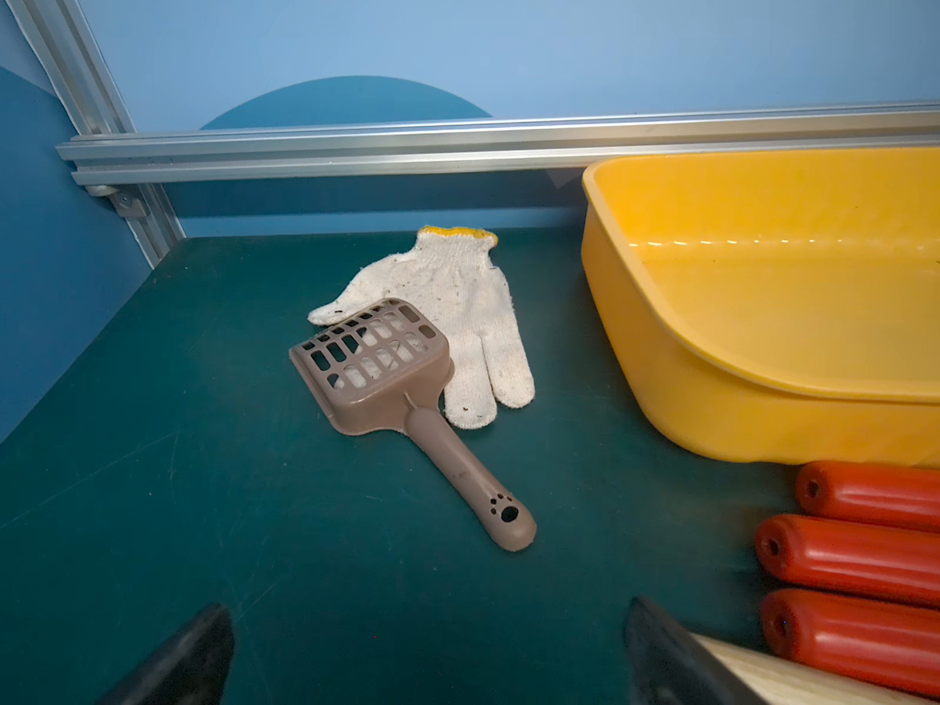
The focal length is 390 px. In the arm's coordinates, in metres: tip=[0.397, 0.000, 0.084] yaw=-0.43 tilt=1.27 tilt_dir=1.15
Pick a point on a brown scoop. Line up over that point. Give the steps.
Brown scoop: pixel (388, 372)
Where the gripper would land: (433, 681)
Error right in the image: about -0.022 m
Error up in the image: about 0.127 m
Image right, in the arm's axes = (cos(yaw), sin(yaw)) = (cos(-0.43), sin(-0.43)) = (0.909, -0.417)
Image up, in the arm's axes = (-sin(yaw), cos(yaw)) = (0.417, 0.909)
Move = error right * image right + error up * image up = -0.022 * (0.909, -0.417) + 0.127 * (0.417, 0.909) = (0.033, 0.125) m
New position = tip + move = (0.397, 0.000) + (0.033, 0.125) = (0.430, 0.125) m
Length of the move = sqrt(0.033^2 + 0.125^2) = 0.129 m
Lined up before the move (within 0.02 m)? 0.129 >= 0.02, so no
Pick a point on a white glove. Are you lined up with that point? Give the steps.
White glove: pixel (467, 306)
Where the gripper would land: (433, 681)
Error right in the image: about 0.028 m
Error up in the image: about 0.208 m
Image right, in the arm's axes = (cos(yaw), sin(yaw)) = (cos(-0.43), sin(-0.43)) = (0.909, -0.417)
Image up, in the arm's axes = (-sin(yaw), cos(yaw)) = (0.417, 0.909)
Move = error right * image right + error up * image up = 0.028 * (0.909, -0.417) + 0.208 * (0.417, 0.909) = (0.112, 0.177) m
New position = tip + move = (0.397, 0.000) + (0.112, 0.177) = (0.509, 0.177) m
Length of the move = sqrt(0.112^2 + 0.177^2) = 0.209 m
Lined up (within 0.02 m)? 0.209 >= 0.02, so no
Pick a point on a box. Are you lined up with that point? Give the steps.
Box: pixel (784, 292)
Where the gripper would land: (433, 681)
Error right in the image: about 0.263 m
Error up in the image: about 0.218 m
Image right, in the arm's axes = (cos(yaw), sin(yaw)) = (cos(-0.43), sin(-0.43)) = (0.909, -0.417)
Image up, in the arm's axes = (-sin(yaw), cos(yaw)) = (0.417, 0.909)
Move = error right * image right + error up * image up = 0.263 * (0.909, -0.417) + 0.218 * (0.417, 0.909) = (0.330, 0.088) m
New position = tip + move = (0.397, 0.000) + (0.330, 0.088) = (0.727, 0.088) m
Length of the move = sqrt(0.330^2 + 0.088^2) = 0.342 m
Lined up (within 0.02 m)? 0.342 >= 0.02, so no
